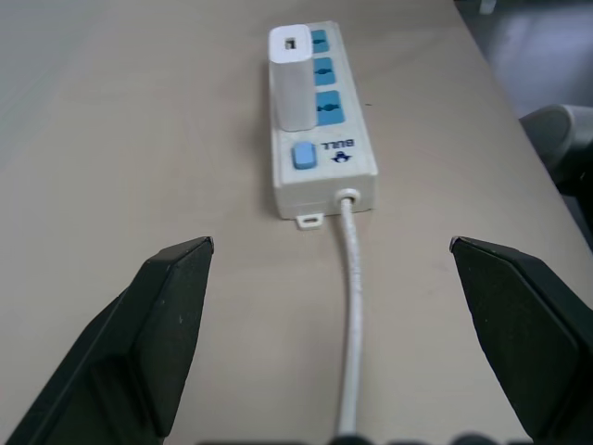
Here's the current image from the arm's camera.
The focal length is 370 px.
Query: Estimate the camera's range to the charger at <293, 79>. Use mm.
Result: The depth is 194 millimetres.
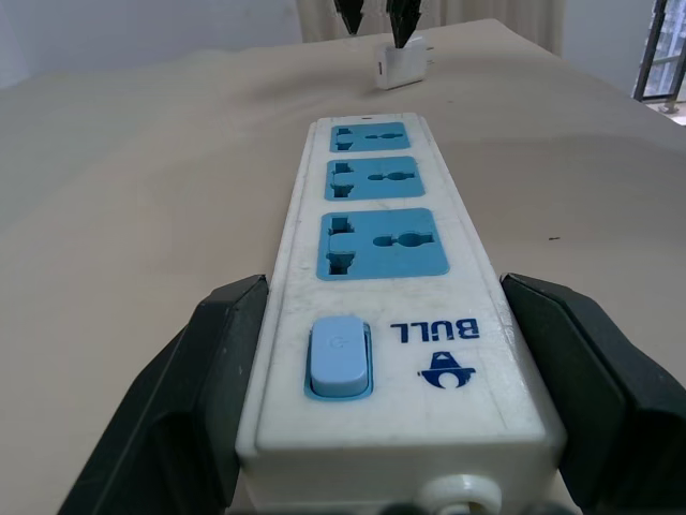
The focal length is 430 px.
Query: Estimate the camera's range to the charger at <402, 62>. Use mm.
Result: The depth is 359 millimetres.
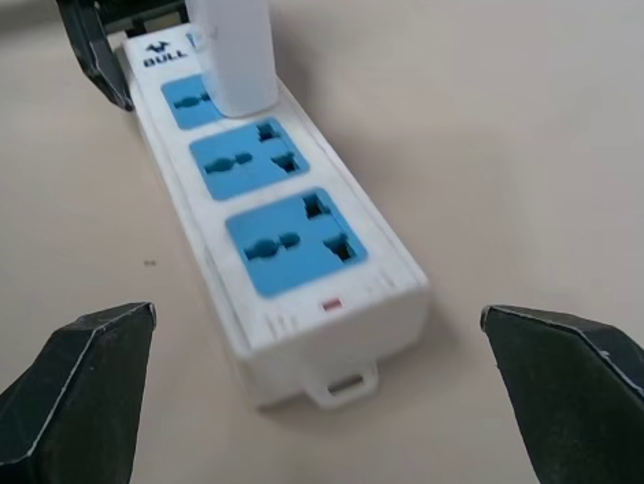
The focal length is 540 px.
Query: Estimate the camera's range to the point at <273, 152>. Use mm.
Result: The depth is 184 millimetres.
